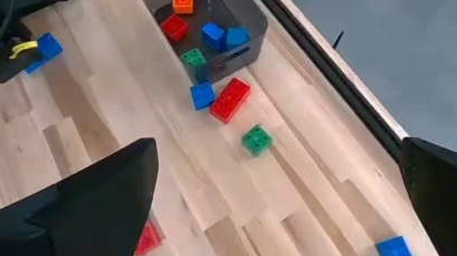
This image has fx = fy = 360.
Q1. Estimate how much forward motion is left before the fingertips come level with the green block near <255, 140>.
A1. Estimated 35 cm.

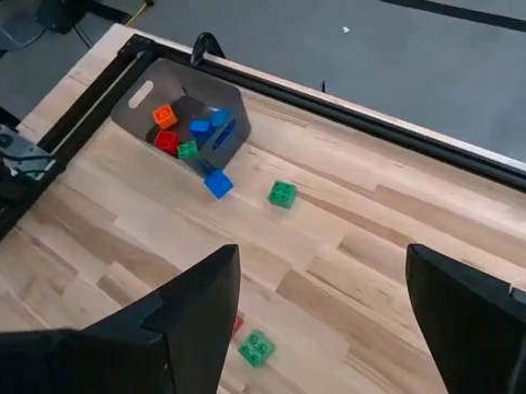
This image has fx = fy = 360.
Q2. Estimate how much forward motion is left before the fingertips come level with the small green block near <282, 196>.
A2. Estimated 39 cm.

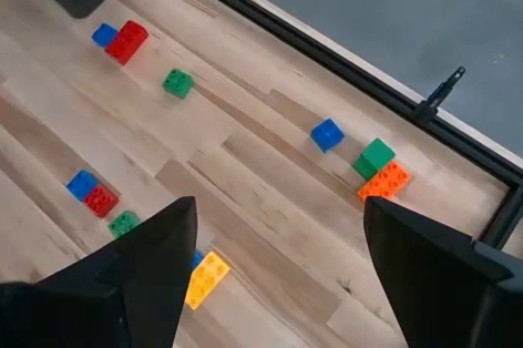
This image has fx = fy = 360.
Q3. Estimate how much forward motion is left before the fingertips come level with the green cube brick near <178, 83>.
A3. Estimated 42 cm.

